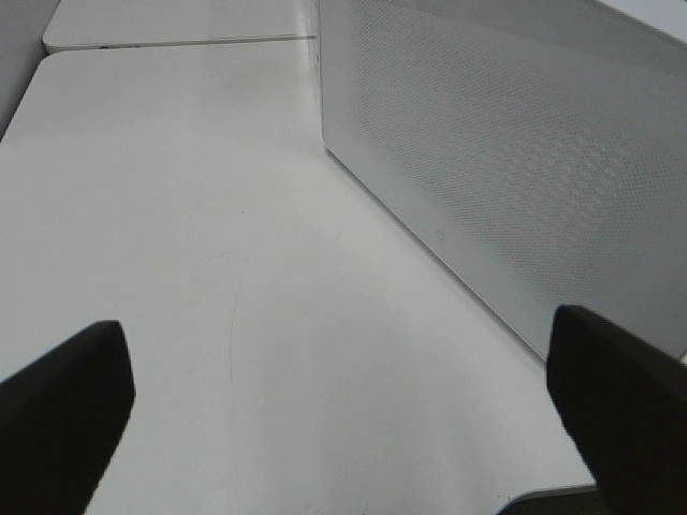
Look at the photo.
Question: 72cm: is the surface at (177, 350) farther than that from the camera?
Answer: no

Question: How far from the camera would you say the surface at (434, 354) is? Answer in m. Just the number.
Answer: 0.398

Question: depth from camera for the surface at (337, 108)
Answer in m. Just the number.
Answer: 0.488

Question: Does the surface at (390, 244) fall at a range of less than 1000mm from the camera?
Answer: yes

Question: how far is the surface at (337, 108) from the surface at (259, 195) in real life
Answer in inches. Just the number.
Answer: 4.4

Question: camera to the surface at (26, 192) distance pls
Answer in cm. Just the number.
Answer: 51.4

